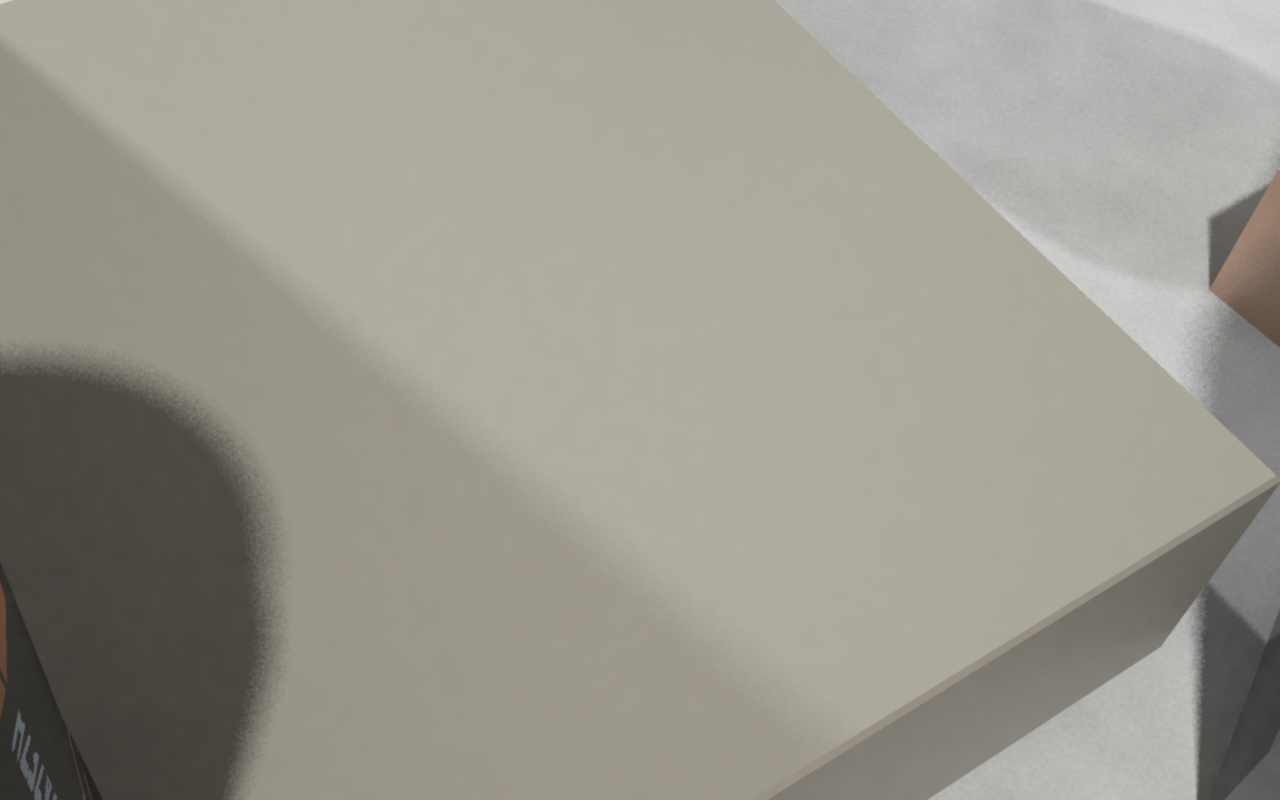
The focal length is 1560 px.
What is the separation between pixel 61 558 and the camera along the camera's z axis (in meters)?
0.19

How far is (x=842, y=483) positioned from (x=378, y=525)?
62mm

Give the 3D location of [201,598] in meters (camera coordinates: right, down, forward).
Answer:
(-0.053, 0.024, 0.191)

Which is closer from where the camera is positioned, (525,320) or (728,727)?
(728,727)

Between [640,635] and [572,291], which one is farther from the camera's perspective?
[572,291]

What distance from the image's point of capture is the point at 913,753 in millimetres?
209

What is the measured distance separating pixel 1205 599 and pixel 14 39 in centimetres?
21.7

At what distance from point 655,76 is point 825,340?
0.06 m

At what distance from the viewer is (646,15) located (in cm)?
27.0

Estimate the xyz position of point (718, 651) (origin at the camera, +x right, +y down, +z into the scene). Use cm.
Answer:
(1.0, 3.1, 19.4)

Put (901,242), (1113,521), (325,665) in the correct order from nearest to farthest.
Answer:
(325,665)
(1113,521)
(901,242)

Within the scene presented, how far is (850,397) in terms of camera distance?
0.726 feet

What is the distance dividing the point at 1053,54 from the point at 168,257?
216 mm

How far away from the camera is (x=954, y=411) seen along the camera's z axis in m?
0.22

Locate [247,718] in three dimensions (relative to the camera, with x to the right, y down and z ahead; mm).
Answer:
(-46, 37, 182)

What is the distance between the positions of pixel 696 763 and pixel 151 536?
7.3 centimetres

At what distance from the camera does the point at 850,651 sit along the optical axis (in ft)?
0.64

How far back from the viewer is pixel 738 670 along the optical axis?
0.19 metres

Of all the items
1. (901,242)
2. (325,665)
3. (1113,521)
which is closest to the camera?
(325,665)

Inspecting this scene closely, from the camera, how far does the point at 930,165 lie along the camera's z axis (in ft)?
0.83

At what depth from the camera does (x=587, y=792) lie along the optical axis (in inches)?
7.09

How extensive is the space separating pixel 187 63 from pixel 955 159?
160mm
